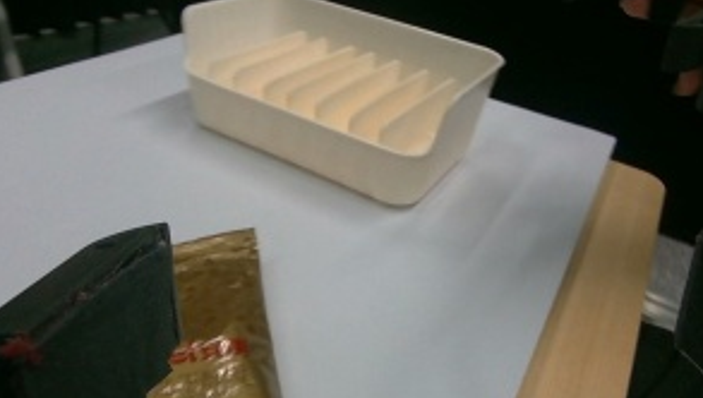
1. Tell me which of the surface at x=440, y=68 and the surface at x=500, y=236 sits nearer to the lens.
the surface at x=500, y=236
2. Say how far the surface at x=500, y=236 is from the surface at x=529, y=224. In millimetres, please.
~33 millimeters
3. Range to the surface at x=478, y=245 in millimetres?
~360 millimeters
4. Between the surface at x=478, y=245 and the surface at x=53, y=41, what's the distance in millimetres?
~2424 millimeters
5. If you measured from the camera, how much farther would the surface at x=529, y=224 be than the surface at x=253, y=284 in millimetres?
~112 millimeters
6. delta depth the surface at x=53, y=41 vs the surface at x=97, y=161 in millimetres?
~1872 millimeters
